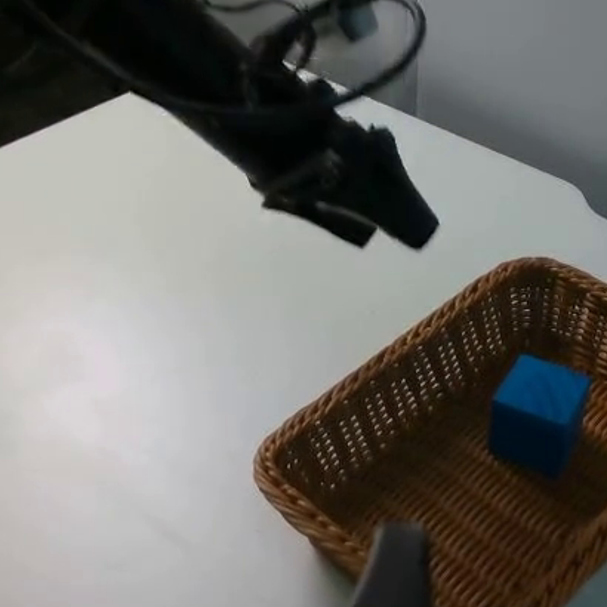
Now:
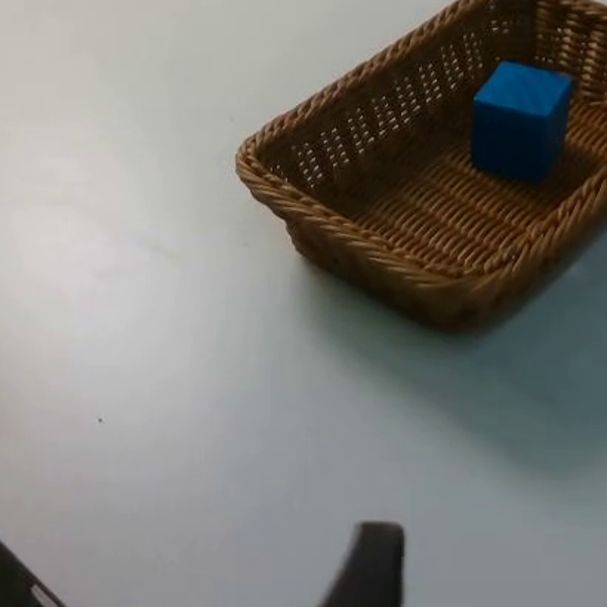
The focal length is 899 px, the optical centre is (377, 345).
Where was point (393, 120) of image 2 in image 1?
[411, 400]
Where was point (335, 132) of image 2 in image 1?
[354, 419]
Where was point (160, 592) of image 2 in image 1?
out of view
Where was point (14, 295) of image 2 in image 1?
[20, 586]
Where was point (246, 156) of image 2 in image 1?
[264, 462]
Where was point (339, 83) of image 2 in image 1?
[361, 373]
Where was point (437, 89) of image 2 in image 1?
[456, 365]
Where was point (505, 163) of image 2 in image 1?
[523, 455]
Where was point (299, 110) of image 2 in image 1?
[320, 403]
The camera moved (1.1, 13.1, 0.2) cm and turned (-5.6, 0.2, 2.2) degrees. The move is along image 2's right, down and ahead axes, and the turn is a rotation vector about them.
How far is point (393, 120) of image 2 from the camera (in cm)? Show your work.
Match in image 1: (411, 400)
Lens distortion: small
With the camera's turn undone = (411, 400) rotated by (5.6, -0.2, -2.2) degrees = (408, 311)
Parallax in y = 311 - 120 = 191 px
Pixels from centre = 311 - 345 = -34 px
Depth = (focal length × move down - pixels from centre × move ahead) / parallax = (899 × 13.1 - (-34) × 0.2) / 191 = (11776.9 - (-6.8)) / 191 = 11783.7 / 191 = 61.7 cm
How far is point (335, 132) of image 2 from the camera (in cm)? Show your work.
Match in image 1: (354, 419)
Lens distortion: small
With the camera's turn undone = (354, 419) rotated by (5.6, -0.2, -2.2) degrees = (352, 332)
Parallax in y = 332 - 132 = 200 px
Pixels from centre = 332 - 345 = -13 px
Depth = (focal length × move down - pixels from centre × move ahead) / parallax = (899 × 13.1 - (-13) × 0.2) / 200 = (11776.9 - (-2.6)) / 200 = 11779.5 / 200 = 58.9 cm
